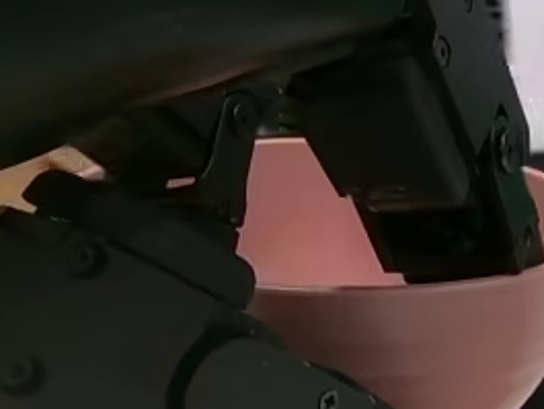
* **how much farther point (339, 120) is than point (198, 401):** 2.5 centimetres
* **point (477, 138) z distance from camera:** 12.2 centimetres
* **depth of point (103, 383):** 9.5 centimetres
